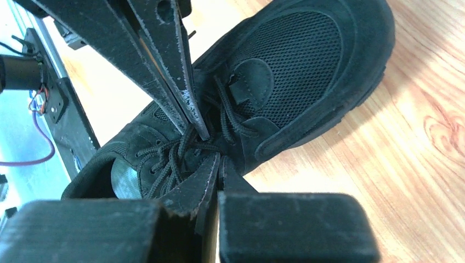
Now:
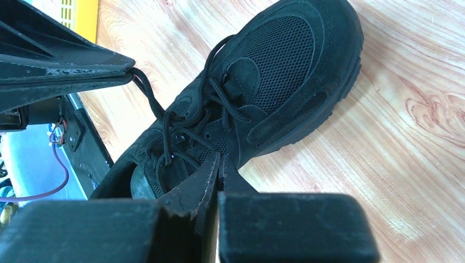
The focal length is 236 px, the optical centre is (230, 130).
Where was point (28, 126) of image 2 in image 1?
[6, 91]
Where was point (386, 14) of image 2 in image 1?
[421, 18]
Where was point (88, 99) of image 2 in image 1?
[73, 69]
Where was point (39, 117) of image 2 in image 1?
[19, 83]
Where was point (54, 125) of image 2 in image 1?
[34, 92]
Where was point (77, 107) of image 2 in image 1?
[61, 76]
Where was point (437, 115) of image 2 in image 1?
[457, 138]
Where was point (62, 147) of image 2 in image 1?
[43, 116]
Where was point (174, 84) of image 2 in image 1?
hidden
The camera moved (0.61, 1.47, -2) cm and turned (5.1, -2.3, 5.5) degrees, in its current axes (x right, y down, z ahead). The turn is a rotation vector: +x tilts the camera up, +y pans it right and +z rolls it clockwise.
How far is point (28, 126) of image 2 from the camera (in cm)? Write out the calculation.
In image 1: (6, 91)
Lens distortion: small
Without the rotation = (6, 91) rotated by (-5.1, 2.3, -5.5) degrees = (23, 134)
Parallax in y = 134 - 126 = 8 px, too small to triangulate
Depth by eye ≈ 65.8 cm
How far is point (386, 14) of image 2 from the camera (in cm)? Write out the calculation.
In image 1: (421, 18)
Lens distortion: small
Without the rotation = (421, 18) rotated by (-5.1, 2.3, -5.5) degrees = (418, 22)
Parallax in x = 418 - 386 = 32 px
Pixels from centre = 418 - 230 = 188 px
Depth = (focal length × move right - pixels from centre × move ahead) / parallax = (236 × 0.61 - 188 × (-2)) / 32 = (143.96 - (-376)) / 32 = 519.96 / 32 = 16.2 cm
